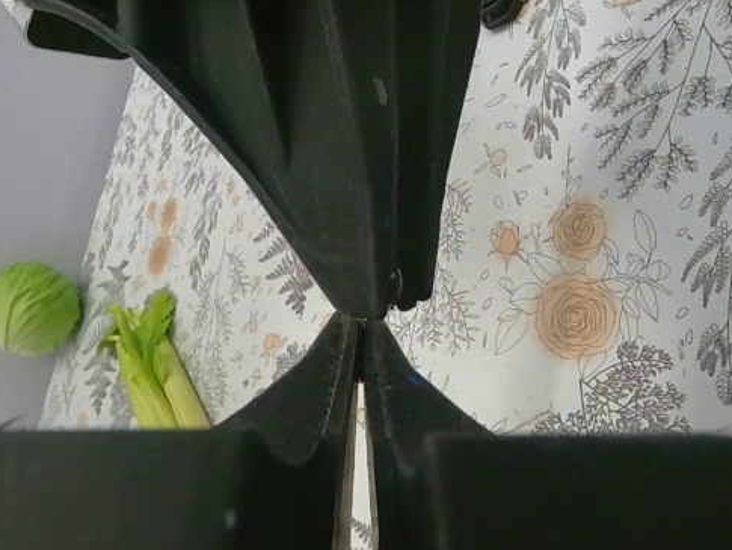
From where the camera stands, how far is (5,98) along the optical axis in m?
0.628

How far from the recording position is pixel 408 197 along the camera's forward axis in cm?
12.9

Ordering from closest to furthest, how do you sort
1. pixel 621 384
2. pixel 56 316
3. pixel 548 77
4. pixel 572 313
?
pixel 621 384 < pixel 572 313 < pixel 548 77 < pixel 56 316

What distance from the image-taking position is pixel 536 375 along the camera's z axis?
28.2 centimetres

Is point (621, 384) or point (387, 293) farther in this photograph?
point (621, 384)

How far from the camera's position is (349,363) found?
11.2 cm

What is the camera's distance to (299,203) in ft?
0.413

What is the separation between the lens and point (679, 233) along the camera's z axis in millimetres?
249

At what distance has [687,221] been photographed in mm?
248

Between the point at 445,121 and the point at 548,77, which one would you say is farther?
the point at 548,77

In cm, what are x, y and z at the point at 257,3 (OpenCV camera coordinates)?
(-2.1, -5.2, 11.3)

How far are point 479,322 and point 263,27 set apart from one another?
0.728 feet

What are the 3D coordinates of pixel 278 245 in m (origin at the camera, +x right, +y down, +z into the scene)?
(-0.064, -0.022, 0.438)

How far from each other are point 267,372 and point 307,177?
0.312m

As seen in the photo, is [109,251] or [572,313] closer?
[572,313]

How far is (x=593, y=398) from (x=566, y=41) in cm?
18.2

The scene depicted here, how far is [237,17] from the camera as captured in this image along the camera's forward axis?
123 mm

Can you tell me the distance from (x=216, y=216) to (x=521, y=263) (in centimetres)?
29.6

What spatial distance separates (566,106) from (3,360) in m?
0.652

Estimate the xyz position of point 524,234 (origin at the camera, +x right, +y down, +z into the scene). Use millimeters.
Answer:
(81, -20, 301)

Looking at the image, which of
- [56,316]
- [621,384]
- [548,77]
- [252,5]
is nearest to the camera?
[252,5]

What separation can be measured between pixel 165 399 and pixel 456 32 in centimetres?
40.0

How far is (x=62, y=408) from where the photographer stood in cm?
64.1
